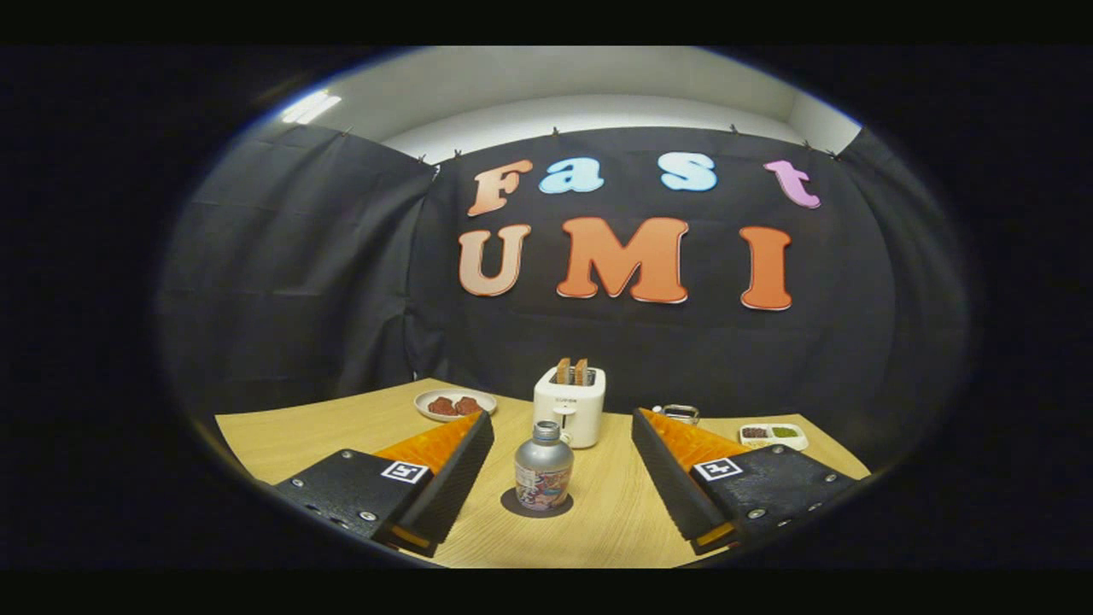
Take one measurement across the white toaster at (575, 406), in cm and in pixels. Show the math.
Physical span ≈ 13.5 cm
Edges: (533, 400), (602, 410)
Span in the image = √((602 - 533)² + (410 - 400)²) = 70 px
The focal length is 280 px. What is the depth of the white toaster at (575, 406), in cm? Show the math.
Distance = focal length · physical span / span in the image = 280 · 13.5 / 70 = 54.0 cm
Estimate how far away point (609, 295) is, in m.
0.81
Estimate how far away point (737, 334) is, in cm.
67.4
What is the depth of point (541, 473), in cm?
28.4
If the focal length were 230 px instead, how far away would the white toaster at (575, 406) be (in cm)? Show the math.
Distance = focal length · physical span / span in the image = 230 · 13.5 / 70 = 44.4 cm
